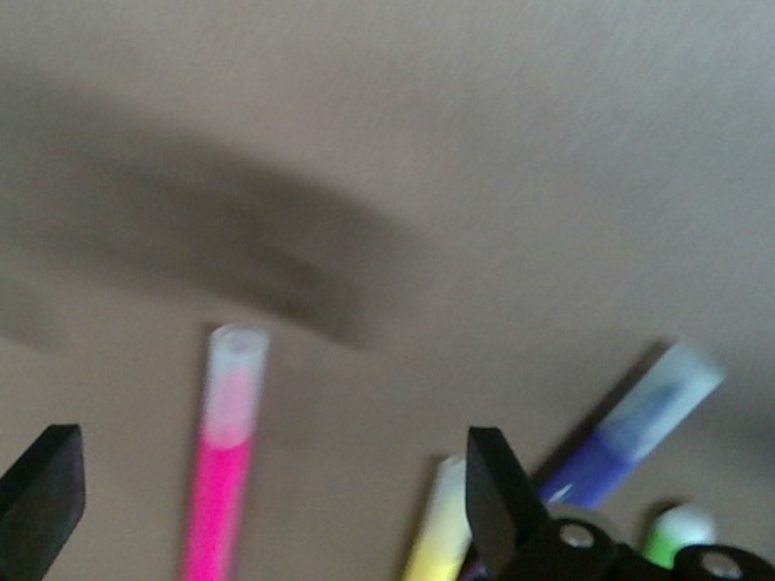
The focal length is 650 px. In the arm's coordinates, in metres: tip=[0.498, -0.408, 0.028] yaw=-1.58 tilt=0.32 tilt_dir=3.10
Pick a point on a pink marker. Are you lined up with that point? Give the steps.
Pink marker: at (237, 348)
Where the gripper would land: (282, 376)
Offset right in the image ≈ -0.012 m
Offset up in the image ≈ 0.014 m
Image right, in the arm's axes = (cos(yaw), sin(yaw)) = (cos(-1.58), sin(-1.58)) = (-0.009, -1.000)
Image up, in the arm's axes = (-sin(yaw), cos(yaw)) = (1.000, -0.009)
Move = offset right · image right + offset up · image up = -0.012 · (-0.009, -1.000) + 0.014 · (1.000, -0.009) = (0.014, 0.012) m
Target = tip + move = (0.498, -0.408) + (0.014, 0.012) = (0.512, -0.396) m
Length of the move = √(0.014² + 0.012²) = 0.018 m
Lined up (within 0.02 m)? 0.018 < 0.02, so yes
